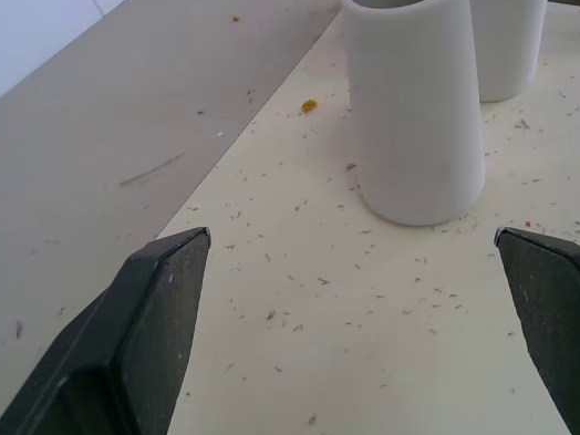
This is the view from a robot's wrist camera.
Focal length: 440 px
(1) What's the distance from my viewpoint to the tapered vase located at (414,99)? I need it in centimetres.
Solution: 20.7
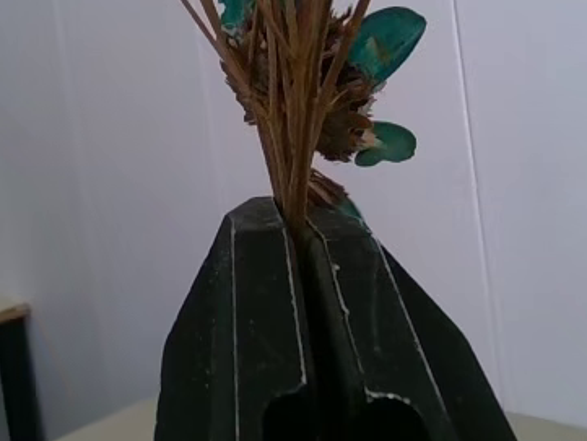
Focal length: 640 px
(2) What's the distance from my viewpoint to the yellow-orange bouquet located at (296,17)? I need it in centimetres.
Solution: 9.1
